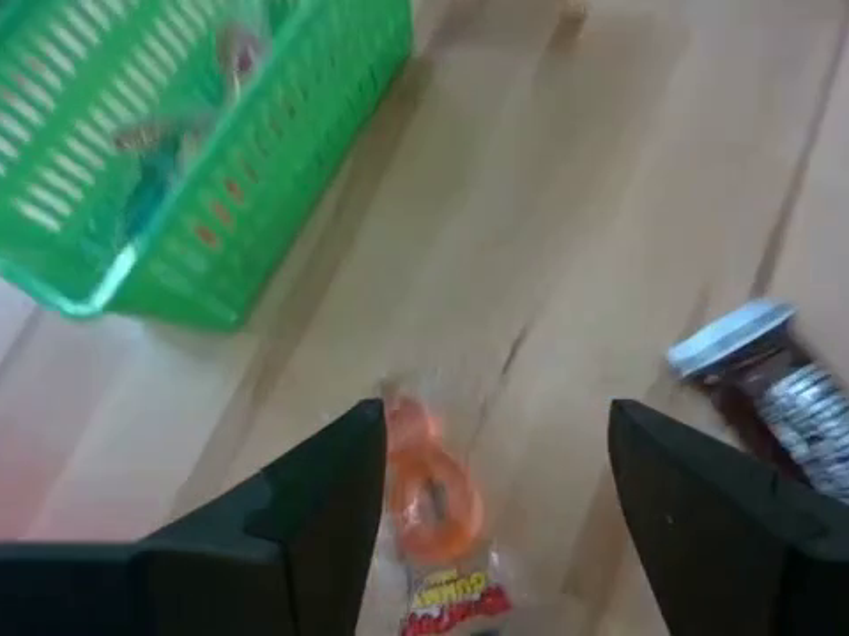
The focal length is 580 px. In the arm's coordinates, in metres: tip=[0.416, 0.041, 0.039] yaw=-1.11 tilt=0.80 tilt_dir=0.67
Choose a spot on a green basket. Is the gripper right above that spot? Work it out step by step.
Green basket: pixel (4, 170)
Spot straight below the gripper: (522, 465)
Gap right in the picture ≈ -0.164 m
Gap up in the picture ≈ 0.098 m
Picture right, in the arm's axes = (cos(yaw), sin(yaw)) = (cos(-1.11), sin(-1.11)) = (0.445, -0.896)
Picture up, in the arm's axes = (-sin(yaw), cos(yaw)) = (0.896, 0.445)
Move = gap right × picture right + gap up × picture up = -0.164 × (0.445, -0.896) + 0.098 × (0.896, 0.445) = (0.015, 0.191) m
Target = tip + move = (0.416, 0.041) + (0.015, 0.191) = (0.431, 0.232) m
Distance to move = √(0.015² + 0.191²) = 0.192 m
Lined up (within 0.02 m)? 0.192 ≥ 0.02, so no
